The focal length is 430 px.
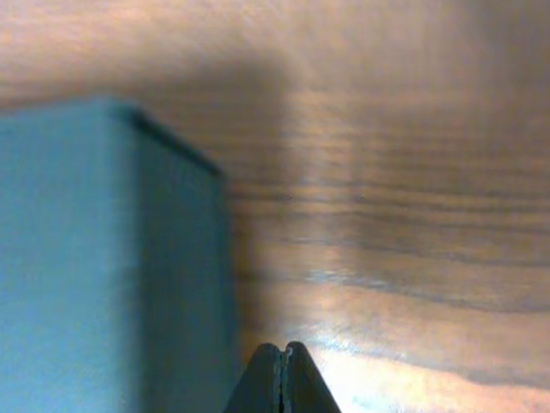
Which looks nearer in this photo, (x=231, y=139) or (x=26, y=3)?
(x=231, y=139)

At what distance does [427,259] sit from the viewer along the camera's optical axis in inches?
6.41

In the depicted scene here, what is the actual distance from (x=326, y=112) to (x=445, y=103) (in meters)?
0.05

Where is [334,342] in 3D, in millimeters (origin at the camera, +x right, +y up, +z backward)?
(23, -52, -165)

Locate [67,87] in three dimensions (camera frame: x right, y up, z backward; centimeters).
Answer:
(-9.6, 5.5, -20.0)

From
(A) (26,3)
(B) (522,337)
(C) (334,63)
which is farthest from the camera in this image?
(A) (26,3)

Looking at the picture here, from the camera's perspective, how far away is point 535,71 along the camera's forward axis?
165mm

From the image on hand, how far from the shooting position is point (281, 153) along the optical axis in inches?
7.02

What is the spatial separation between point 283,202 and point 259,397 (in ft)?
0.37

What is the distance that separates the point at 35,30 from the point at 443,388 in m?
0.24

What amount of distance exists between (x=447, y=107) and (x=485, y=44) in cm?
2.9

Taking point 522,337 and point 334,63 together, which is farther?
point 334,63

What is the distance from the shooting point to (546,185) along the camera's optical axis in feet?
0.52

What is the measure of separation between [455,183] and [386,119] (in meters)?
0.04

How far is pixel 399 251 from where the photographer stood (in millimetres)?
165

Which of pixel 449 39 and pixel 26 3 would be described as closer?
pixel 449 39

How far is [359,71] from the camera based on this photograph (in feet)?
0.58

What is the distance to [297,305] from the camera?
16.9 cm

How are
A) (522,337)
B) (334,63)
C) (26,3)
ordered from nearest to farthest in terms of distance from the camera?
(522,337)
(334,63)
(26,3)

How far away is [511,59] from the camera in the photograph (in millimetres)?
167

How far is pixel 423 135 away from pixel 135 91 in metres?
0.12

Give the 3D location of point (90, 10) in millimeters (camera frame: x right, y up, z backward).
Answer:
(-87, 92, -204)

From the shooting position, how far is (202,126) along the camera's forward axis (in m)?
0.19
